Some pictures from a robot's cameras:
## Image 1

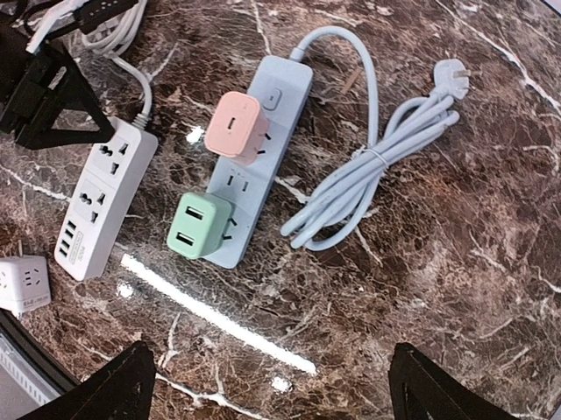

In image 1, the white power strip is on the left.
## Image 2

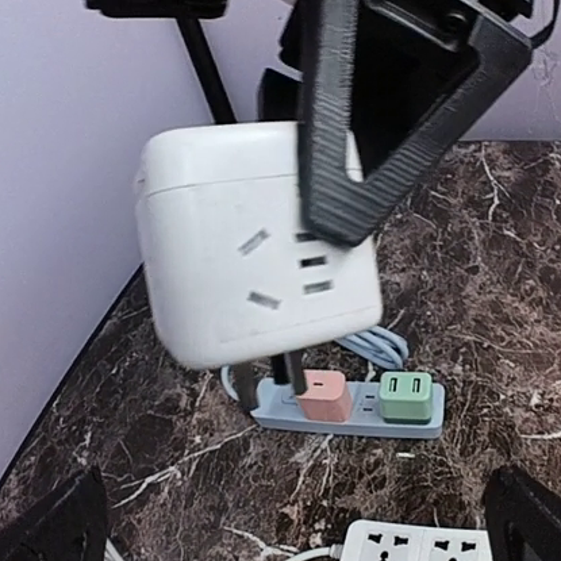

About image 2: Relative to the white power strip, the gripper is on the left.
